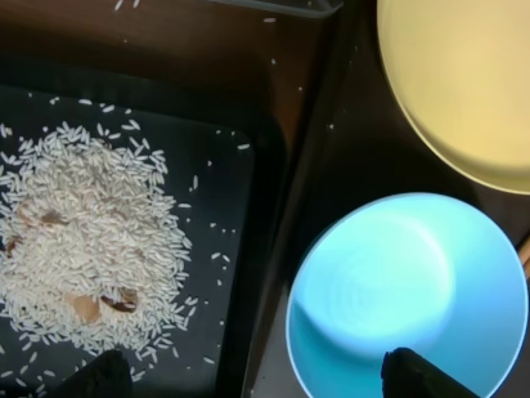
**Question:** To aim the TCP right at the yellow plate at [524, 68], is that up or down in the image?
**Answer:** In the camera picture, the vertical way to aim at the yellow plate is up.

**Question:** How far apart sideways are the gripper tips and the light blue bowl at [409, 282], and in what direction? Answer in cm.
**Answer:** In the left-right direction, the light blue bowl is displaced from the claw by 9 centimetres to the right.

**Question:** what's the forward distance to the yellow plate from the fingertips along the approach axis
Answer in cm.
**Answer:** Looking down the gripper's axis, the fingertips are behind the yellow plate by 18 centimetres.

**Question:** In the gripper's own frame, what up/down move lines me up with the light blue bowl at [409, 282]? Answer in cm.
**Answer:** The up/down offset of the light blue bowl at [409, 282] from the tool axis, in the tool frame, is 6 centimetres down.

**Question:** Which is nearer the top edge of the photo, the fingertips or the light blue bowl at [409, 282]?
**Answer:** The light blue bowl at [409, 282] is closer to the top edge than the fingertips.

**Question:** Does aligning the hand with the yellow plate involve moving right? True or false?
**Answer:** true

